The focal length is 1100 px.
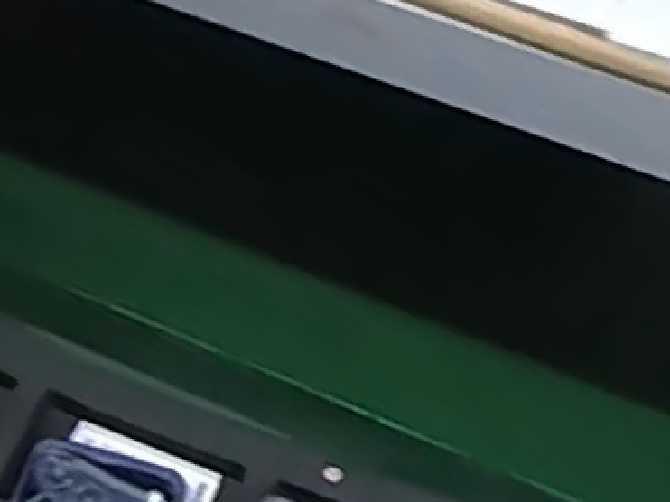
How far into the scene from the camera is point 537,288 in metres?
0.923

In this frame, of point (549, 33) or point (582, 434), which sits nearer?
point (549, 33)

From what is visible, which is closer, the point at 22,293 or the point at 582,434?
the point at 22,293

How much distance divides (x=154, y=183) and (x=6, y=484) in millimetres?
388

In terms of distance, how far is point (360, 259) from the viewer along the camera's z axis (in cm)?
91.5

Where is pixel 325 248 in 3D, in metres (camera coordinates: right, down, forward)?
(-0.008, -0.002, 0.905)

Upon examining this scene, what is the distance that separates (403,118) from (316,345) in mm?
201

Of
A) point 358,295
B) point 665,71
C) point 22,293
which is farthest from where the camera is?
point 358,295

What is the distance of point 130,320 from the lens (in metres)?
0.873

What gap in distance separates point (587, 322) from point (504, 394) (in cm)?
8.9

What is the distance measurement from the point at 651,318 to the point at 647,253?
0.053 metres

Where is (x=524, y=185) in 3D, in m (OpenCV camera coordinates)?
(0.147, -0.052, 0.897)

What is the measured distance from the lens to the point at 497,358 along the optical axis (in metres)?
0.938

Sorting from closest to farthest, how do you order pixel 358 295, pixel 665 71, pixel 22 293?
pixel 665 71 < pixel 22 293 < pixel 358 295

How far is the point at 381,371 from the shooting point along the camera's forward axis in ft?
3.068

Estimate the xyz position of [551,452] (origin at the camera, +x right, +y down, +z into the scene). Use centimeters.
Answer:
(17.5, 16.5, 93.0)

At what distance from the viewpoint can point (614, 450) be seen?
3.033 ft

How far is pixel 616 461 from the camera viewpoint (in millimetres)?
922

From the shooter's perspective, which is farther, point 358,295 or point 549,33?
point 358,295

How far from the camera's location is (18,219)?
0.802 metres

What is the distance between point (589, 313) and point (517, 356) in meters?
0.067

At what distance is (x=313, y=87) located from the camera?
84.2 centimetres

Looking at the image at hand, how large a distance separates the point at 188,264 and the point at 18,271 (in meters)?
0.138
